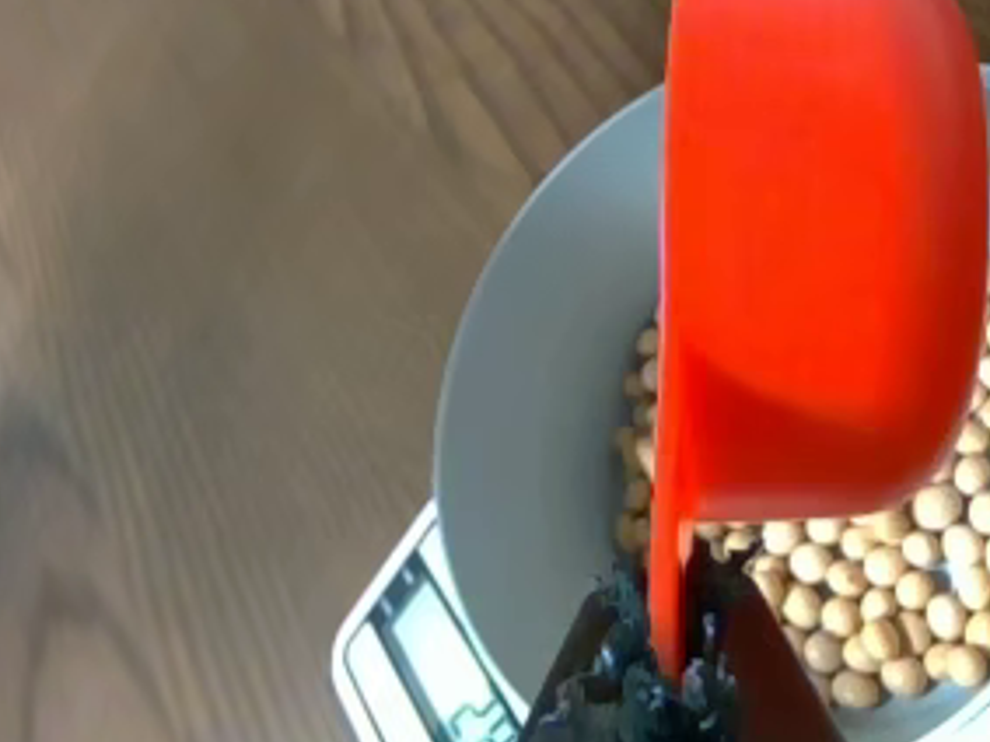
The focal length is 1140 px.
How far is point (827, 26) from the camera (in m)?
0.099
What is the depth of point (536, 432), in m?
0.221
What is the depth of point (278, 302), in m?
0.386
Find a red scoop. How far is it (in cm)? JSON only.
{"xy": [827, 92], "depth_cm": 9.5}
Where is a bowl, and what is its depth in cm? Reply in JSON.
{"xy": [561, 306], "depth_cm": 22.3}
